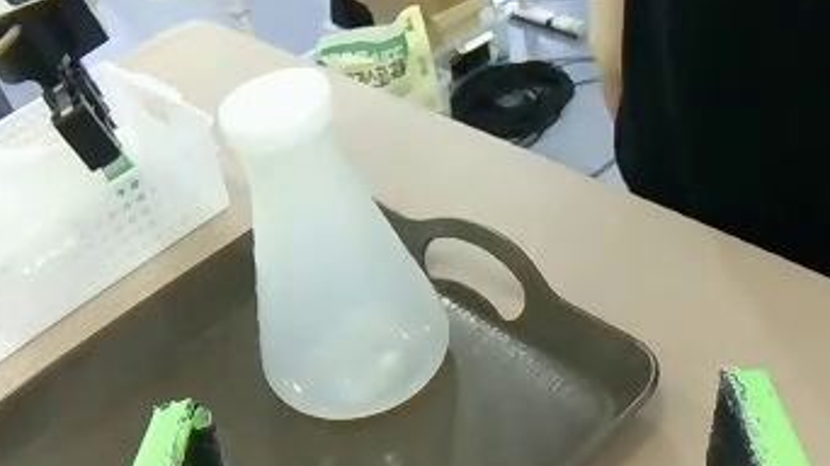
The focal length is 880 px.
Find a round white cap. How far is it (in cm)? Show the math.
Pixel: (280, 110)
Edge pixels: (223, 128), (331, 92)
Size in the image = √((331 − 223)² + (128 − 92)²) = 114 px
Actual size ≈ 4.9 cm
Depth = focal length × actual size / size in the image = 880 × 4.9 / 114 = 37.8 cm
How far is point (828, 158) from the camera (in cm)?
49.5
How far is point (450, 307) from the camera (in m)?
0.502
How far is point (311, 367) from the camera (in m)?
0.422
